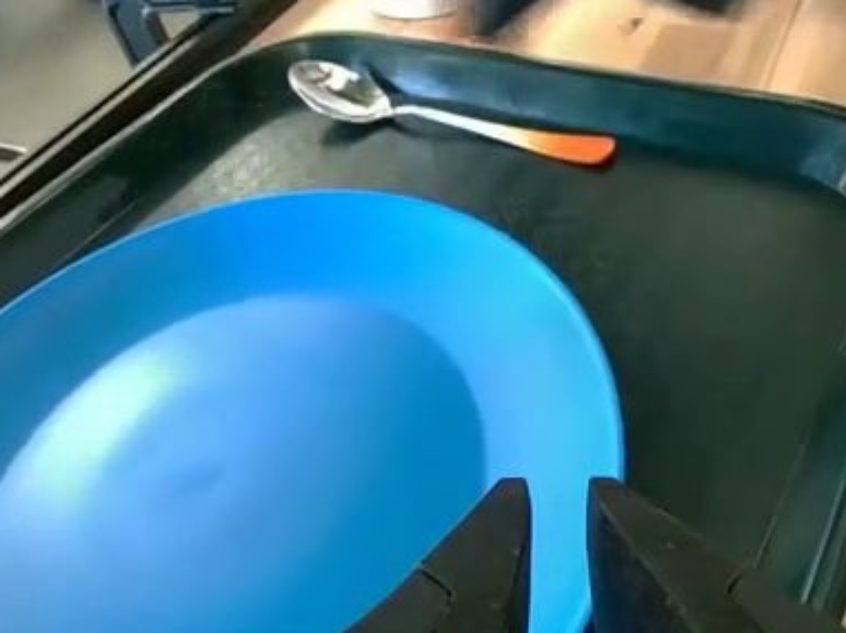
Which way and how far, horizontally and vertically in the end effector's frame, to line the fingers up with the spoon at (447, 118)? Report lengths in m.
Left: 0.036 meters and up: 0.059 meters.
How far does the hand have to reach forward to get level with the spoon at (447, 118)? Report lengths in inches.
11.0 inches.
